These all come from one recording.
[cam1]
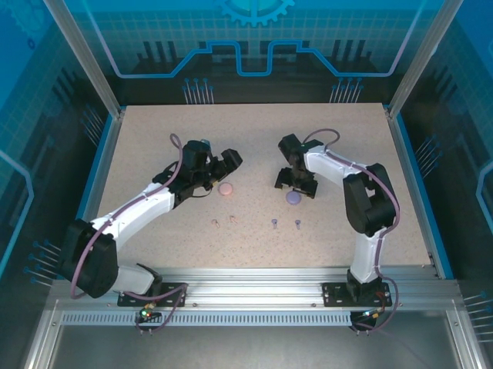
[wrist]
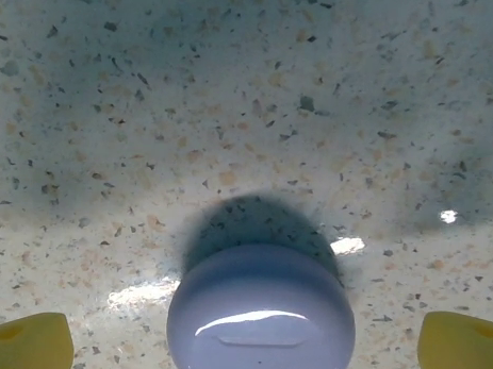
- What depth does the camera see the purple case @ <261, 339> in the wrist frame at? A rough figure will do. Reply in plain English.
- 10 centimetres.
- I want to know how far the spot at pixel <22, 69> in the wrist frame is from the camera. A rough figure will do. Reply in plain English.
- Estimated at 10 centimetres.
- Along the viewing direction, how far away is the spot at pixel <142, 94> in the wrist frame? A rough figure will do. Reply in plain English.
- Around 10 centimetres.
